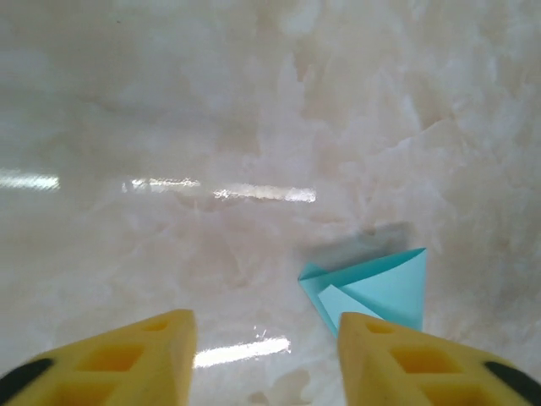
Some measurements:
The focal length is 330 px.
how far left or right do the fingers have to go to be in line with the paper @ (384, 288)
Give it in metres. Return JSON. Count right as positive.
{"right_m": 0.062}
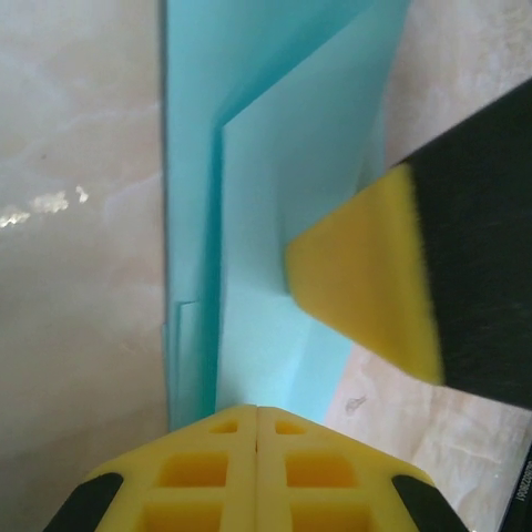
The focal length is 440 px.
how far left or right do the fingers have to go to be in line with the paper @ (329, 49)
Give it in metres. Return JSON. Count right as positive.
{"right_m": 0.020}
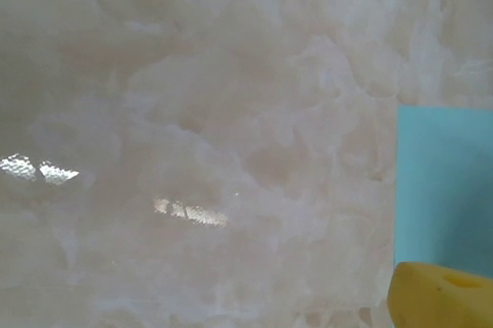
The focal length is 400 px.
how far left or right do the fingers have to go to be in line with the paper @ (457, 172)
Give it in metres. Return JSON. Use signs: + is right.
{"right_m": 0.160}
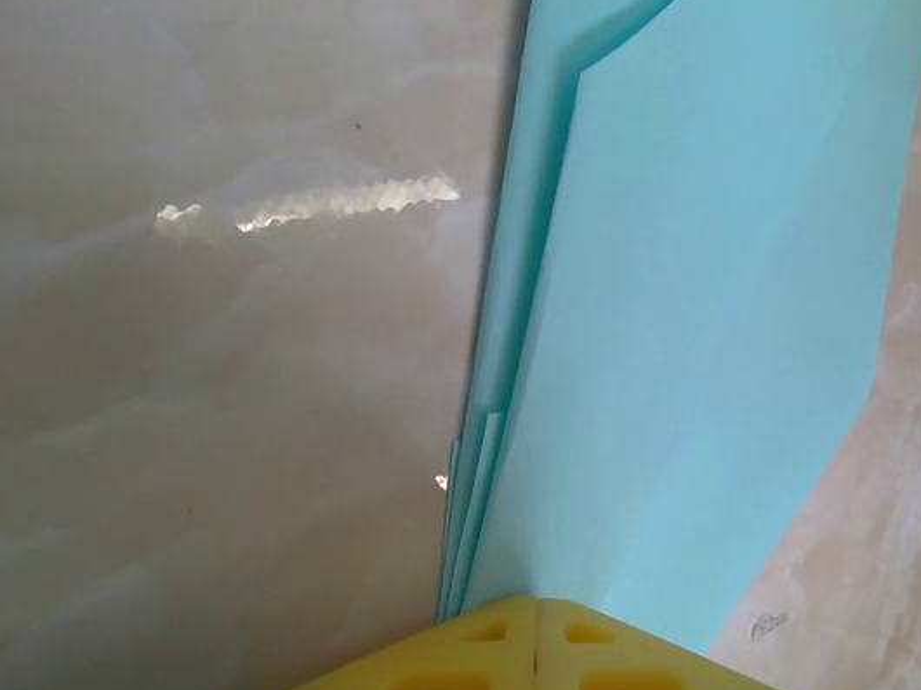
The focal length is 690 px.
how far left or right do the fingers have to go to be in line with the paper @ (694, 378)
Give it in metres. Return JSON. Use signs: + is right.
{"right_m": 0.023}
